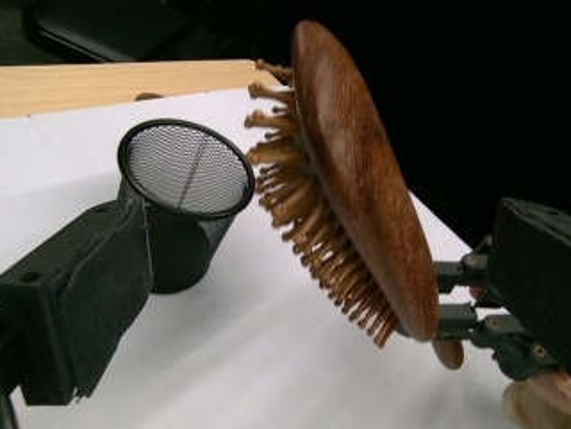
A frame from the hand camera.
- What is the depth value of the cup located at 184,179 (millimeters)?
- The z-distance from the camera to the cup located at 184,179 is 319 millimeters.
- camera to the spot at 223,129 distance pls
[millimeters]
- Seen from the camera, the spot at 223,129 lies at a depth of 463 millimeters.
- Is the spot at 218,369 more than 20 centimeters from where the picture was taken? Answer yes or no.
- yes
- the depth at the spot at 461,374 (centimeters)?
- The camera is separated from the spot at 461,374 by 37.5 centimeters.
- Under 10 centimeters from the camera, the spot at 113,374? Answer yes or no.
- no
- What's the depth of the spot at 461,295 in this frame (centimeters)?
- The z-distance from the camera to the spot at 461,295 is 45.5 centimeters.
